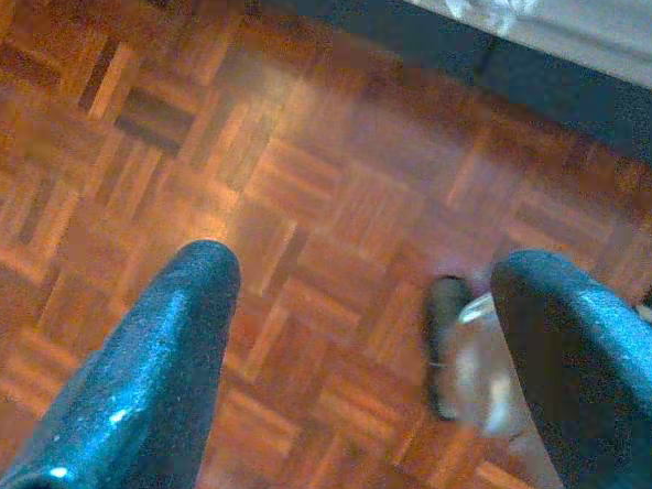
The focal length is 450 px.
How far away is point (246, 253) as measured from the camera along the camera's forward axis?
71.9 centimetres

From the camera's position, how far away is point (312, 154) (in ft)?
2.27

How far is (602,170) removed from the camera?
2.003ft

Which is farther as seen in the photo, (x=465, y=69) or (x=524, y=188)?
(x=524, y=188)

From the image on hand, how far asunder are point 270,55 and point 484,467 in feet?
2.36

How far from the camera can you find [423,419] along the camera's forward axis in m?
0.67

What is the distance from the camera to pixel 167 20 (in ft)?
2.40

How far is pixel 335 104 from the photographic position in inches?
26.81

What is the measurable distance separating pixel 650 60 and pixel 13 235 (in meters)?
0.96

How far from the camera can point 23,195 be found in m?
0.80

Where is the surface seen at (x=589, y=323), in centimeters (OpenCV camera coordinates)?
(4.2, 1.2, 6.8)

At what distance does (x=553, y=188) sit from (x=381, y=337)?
0.33m

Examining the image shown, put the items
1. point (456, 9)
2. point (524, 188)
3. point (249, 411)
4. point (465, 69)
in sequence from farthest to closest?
point (249, 411), point (524, 188), point (465, 69), point (456, 9)

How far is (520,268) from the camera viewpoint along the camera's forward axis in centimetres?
9.4

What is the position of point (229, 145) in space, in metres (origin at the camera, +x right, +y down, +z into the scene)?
(-0.155, -0.159, 0.718)

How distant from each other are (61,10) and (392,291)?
0.75 m

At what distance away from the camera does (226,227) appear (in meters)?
0.72

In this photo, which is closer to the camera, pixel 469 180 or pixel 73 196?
pixel 469 180

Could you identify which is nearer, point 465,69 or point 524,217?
point 465,69

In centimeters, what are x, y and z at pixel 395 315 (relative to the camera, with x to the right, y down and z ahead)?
(10.7, 10.9, 67.4)

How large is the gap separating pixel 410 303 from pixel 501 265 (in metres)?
0.58

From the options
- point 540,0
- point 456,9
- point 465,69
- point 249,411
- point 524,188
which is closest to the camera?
point 540,0

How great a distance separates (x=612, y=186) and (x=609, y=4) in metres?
0.36
